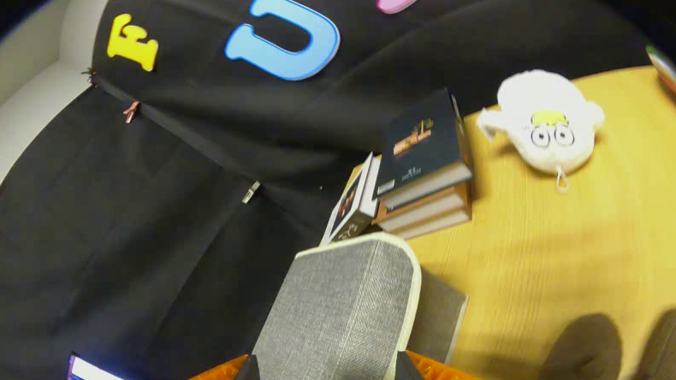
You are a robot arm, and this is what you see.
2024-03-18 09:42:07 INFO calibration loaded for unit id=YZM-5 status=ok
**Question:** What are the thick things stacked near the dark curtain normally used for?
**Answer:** reading

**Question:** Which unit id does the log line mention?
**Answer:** YZM-5

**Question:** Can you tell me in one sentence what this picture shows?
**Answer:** A tilted view of a wooden table with a few books, a white plush toy and a grey fabric-covered object, in front of a black curtain.

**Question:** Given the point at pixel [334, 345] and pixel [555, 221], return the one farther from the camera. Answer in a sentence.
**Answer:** Of the point at pixel [334, 345] and pixel [555, 221], the more distant from the viewpoint is pixel [555, 221].

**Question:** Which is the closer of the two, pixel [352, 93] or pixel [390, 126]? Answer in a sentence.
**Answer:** Measured from the camera, the closer of pixel [352, 93] and pixel [390, 126] is pixel [390, 126].

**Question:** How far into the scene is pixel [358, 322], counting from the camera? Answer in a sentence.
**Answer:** The image puts pixel [358, 322] at a depth of 22.0 centimetres.

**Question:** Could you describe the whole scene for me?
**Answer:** The camera is tilted over a light wooden table holding some books, a white plush toy with big eyes and a grey woven object with a cream edge. Behind it hangs a black curtain decorated with colourful letters, including a yellow F and a blue U. Orange and black gripper fingers poke in at the bottom.

